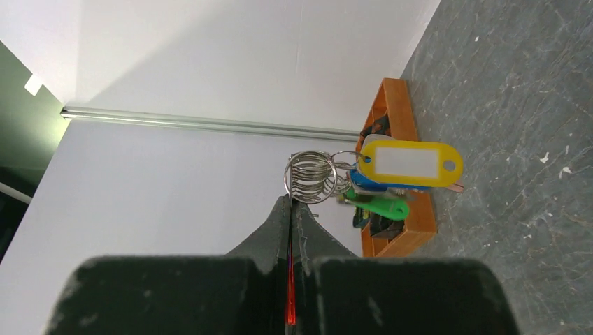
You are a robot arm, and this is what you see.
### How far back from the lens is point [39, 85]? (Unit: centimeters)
206.2

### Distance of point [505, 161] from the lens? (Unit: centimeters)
32.9

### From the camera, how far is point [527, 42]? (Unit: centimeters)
31.1

